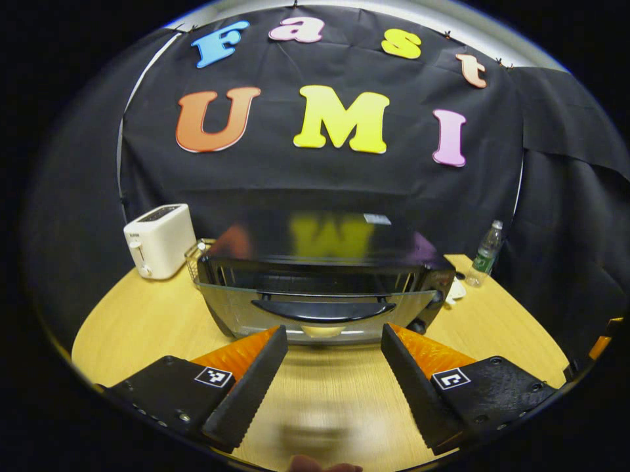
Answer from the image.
Prompt: Tell me how much more distant point (393, 187) is than the dark door handle at (323, 309). Report lengths in meters. Round it. Return JSON.
Response: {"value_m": 0.51}

Prompt: How much distance separates the camera from point (373, 167), in meters? Round it. Return JSON.
Response: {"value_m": 0.66}

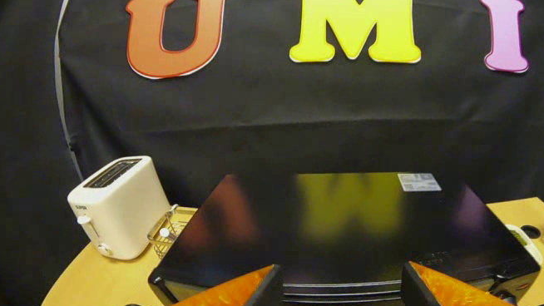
Prompt: Tell me how much more distant point (251, 158) is than the oven at (335, 226). Report lengths in meters. Round it. Return JSON.
Response: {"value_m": 0.44}

Prompt: How much distance separates the camera from point (486, 150), in meters? Round it. Return JSON.
Response: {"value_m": 0.53}

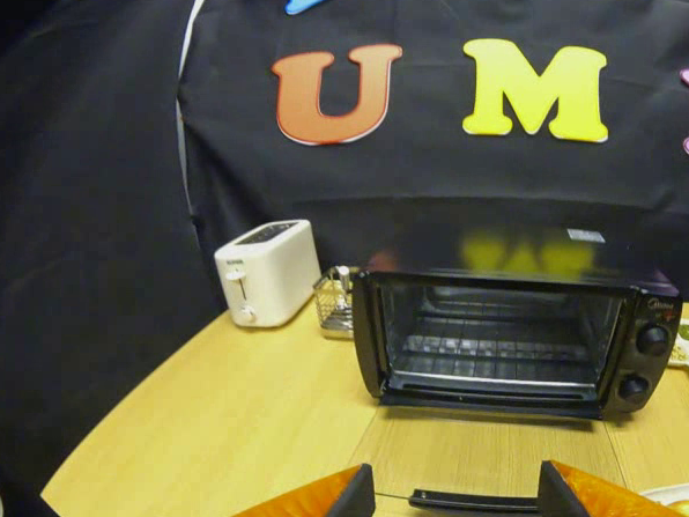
Prompt: Tell me how much more distant the wooden table at (214, 433) is than point (569, 440). Report lengths in meters. Round it. Return JSON.
Response: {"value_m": 0.11}

Prompt: How much distance separates the camera from the white toaster at (265, 271), in meters? Round it. Return JSON.
Response: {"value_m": 0.59}

